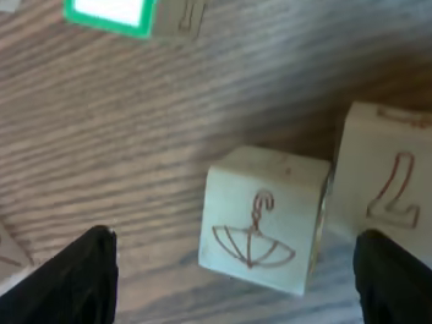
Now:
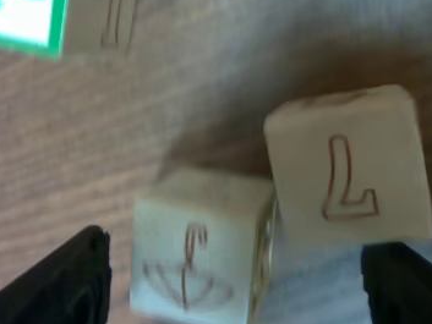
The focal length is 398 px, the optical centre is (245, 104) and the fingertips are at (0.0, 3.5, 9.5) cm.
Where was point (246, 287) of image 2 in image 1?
[306, 251]
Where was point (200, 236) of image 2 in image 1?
[267, 203]
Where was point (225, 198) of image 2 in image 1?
[287, 173]
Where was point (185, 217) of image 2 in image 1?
[252, 185]
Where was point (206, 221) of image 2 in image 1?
[272, 191]
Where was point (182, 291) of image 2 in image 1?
[247, 252]
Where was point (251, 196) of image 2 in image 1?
[312, 172]
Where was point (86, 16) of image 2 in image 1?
[170, 4]
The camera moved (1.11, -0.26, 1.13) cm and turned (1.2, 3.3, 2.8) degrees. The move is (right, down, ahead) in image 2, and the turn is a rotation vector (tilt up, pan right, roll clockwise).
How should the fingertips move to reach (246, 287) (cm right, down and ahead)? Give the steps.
Match in image 1: (306, 251)
Lens distortion: small
Corrected for the turn = (306, 251) rotated by (-1.2, -3.3, -2.8) degrees = (290, 257)
Shift in x = 290 - 246 = 44 px
Pixels from centre = 290 - 245 = 45 px
Depth = (focal length * move right - pixels from centre * move ahead) / shift = (398 * 1.11 - 45 * 1.13) / 44 = (441.78 - 50.85) / 44 = 390.93 / 44 = 8.9 cm
Right of the camera = (x - centre x) * depth / focal length = (246 - 245) * 8.9 / 398 = 0.0 cm
Down from the camera = (y - centre y) * depth / focal length = (287 - 104) * 8.9 / 398 = 4.1 cm
Offset = (right, down, depth) - fingertips = (0.0, 4.1, 8.9) - (0.0, 3.5, 9.5) = (0.0, 0.6, -0.6) cm
Would closing now pinch that exact spot? yes
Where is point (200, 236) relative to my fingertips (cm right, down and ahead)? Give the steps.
Match in image 1: (267, 203)
Lens distortion: small
Corrected for the turn = (267, 203) rotated by (-1.2, -3.3, -2.8) degrees = (249, 211)
Shift in x = 249 - 200 = 49 px
Pixels from centre = 249 - 245 = 4 px
Depth = (focal length * move right - pixels from centre * move ahead) / shift = (398 * 1.11 - 4 * 1.13) / 49 = (441.78 - 4.52) / 49 = 437.26 / 49 = 8.9 cm
Right of the camera = (x - centre x) * depth / focal length = (200 - 245) * 8.9 / 398 = -1.0 cm
Down from the camera = (y - centre y) * depth / focal length = (236 - 104) * 8.9 / 398 = 3.0 cm
Offset = (right, down, depth) - fingertips = (-1.0, 3.0, 8.9) - (0.0, 3.5, 9.5) = (-1.0, -0.5, -0.6) cm
Would closing now pinch that exact spot? yes
